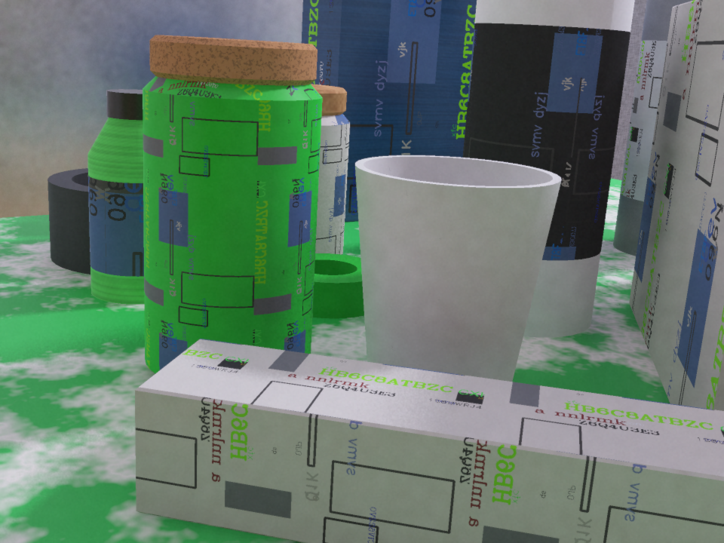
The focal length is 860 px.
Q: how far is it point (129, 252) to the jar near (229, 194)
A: Approximately 14.5 centimeters
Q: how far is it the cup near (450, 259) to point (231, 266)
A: Approximately 8.4 centimeters
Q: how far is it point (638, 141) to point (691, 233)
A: Approximately 27.6 centimeters
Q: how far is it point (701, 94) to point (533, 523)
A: Approximately 21.5 centimeters
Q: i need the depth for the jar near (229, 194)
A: Approximately 31.1 centimeters
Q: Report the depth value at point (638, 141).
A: Approximately 60.8 centimeters
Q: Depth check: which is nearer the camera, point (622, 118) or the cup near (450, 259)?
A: The cup near (450, 259)
